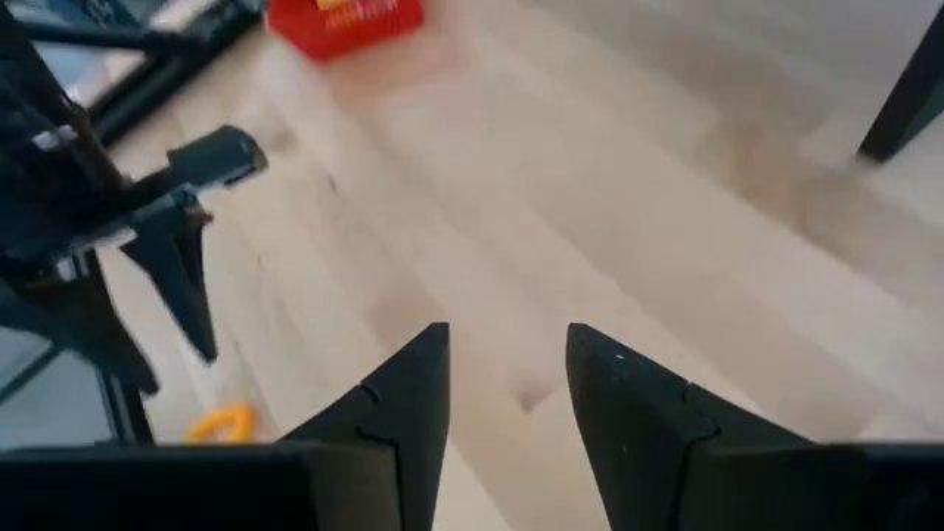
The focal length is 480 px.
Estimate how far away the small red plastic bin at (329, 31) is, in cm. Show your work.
Real span ≈ 12.9 cm
Edges: (273, 30), (410, 30)
Span in pixels = 410 − 273 = 137 px
Distance = focal length × real span / span in pixels = 480 × 12.9 / 137 = 45.2 cm
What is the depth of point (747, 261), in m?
0.282
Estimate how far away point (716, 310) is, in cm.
27.7
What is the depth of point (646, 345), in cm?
28.1
